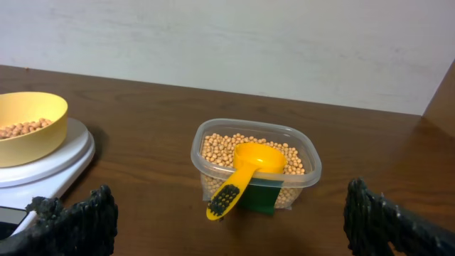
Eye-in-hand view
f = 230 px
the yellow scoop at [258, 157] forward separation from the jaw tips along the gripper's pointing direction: 198 mm.
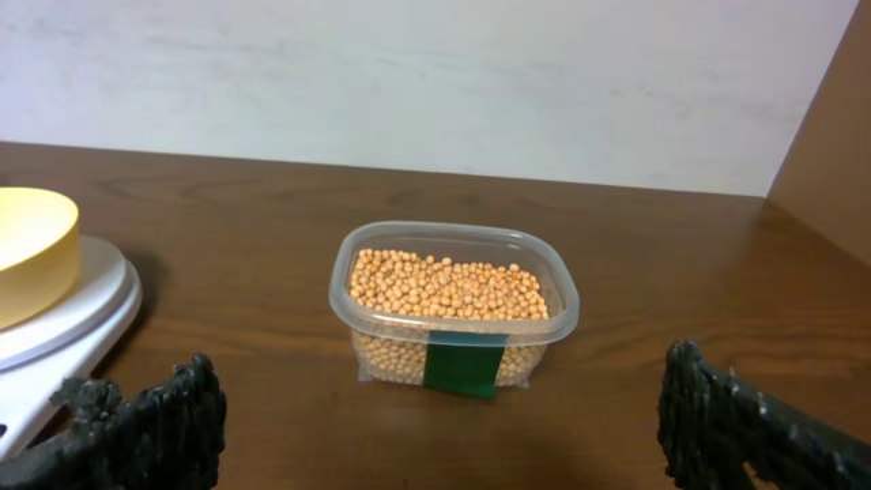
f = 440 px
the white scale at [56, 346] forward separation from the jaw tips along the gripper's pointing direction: 142 mm.
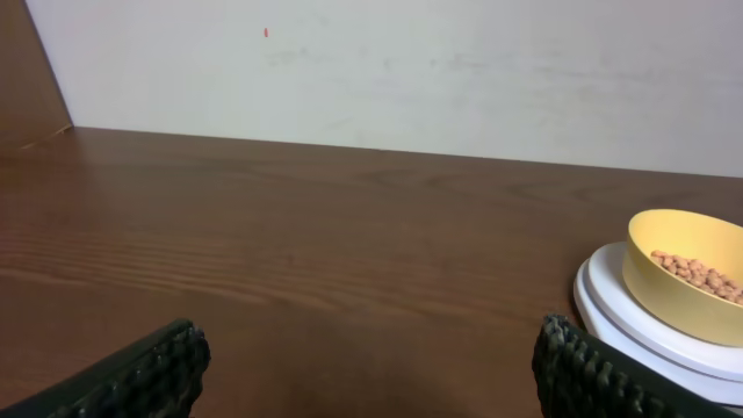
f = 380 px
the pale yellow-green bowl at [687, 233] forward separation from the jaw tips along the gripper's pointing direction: 214 mm.
